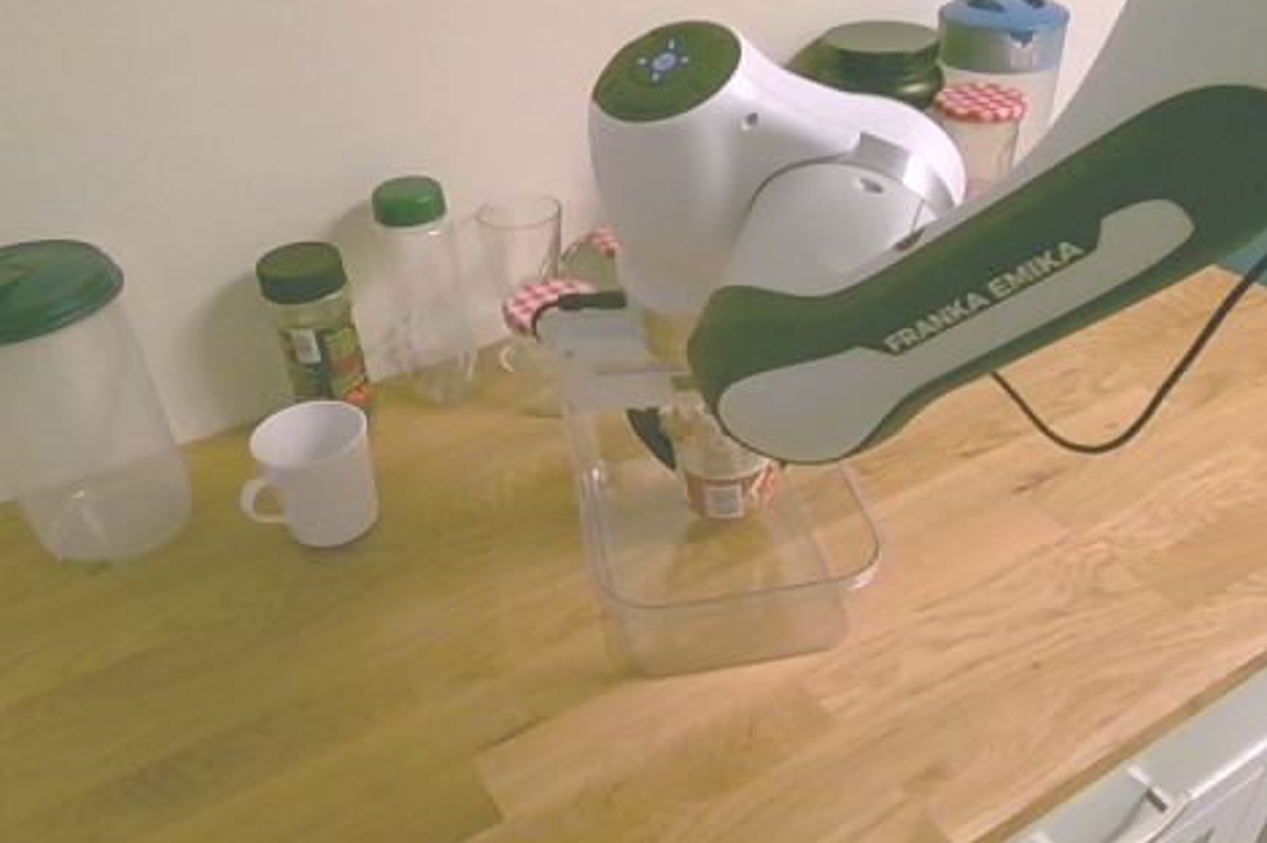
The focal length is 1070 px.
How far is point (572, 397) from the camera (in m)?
0.682
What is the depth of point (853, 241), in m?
0.452
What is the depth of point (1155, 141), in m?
0.323
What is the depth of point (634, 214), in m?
0.510
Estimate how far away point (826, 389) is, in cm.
43.5
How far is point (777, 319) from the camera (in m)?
0.430
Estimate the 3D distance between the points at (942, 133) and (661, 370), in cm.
22.6
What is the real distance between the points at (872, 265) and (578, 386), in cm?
29.3
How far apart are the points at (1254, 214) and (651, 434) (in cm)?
44.4
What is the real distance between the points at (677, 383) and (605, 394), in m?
0.048
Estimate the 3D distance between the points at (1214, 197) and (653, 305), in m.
0.294
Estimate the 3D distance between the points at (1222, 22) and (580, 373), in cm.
41.1
